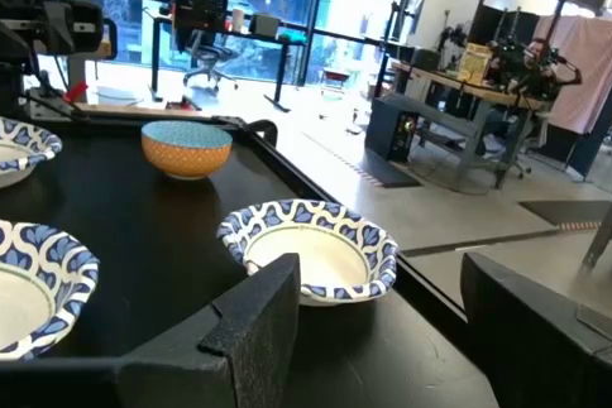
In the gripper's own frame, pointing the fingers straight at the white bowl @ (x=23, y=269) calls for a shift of 26.8 cm left and 10.1 cm down.
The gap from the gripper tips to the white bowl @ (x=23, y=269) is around 33.9 cm.
